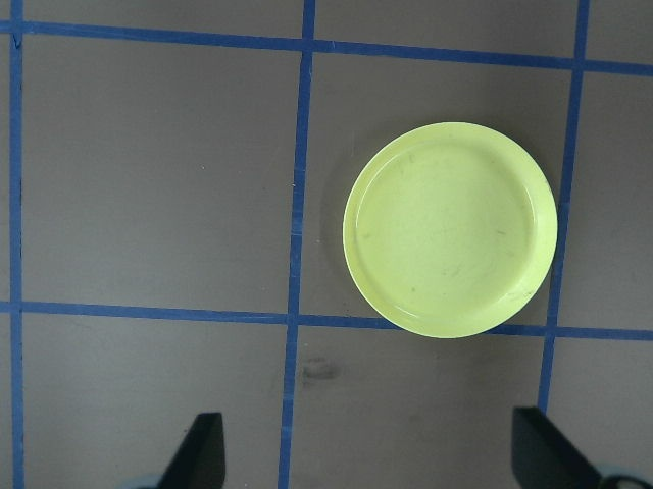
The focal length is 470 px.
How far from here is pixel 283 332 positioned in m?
0.428

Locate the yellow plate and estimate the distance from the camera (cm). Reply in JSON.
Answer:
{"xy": [449, 230], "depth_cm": 41.9}

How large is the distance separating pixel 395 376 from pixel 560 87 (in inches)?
11.68

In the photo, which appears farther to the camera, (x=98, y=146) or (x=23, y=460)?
(x=23, y=460)

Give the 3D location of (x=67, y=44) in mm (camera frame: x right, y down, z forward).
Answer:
(-220, -168, 393)

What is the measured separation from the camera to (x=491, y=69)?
40.7 cm

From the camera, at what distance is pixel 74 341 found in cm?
42.2

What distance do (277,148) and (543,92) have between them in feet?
0.778

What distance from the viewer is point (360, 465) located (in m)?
0.445

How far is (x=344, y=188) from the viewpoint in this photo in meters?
0.415

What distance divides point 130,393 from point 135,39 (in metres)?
0.311

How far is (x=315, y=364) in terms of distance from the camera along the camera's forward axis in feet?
1.419

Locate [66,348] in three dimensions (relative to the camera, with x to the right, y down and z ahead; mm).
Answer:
(-237, 94, 423)

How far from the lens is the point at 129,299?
1.377 ft

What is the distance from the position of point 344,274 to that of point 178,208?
0.157 metres

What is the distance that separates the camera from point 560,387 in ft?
1.454

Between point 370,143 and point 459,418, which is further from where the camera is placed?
point 459,418
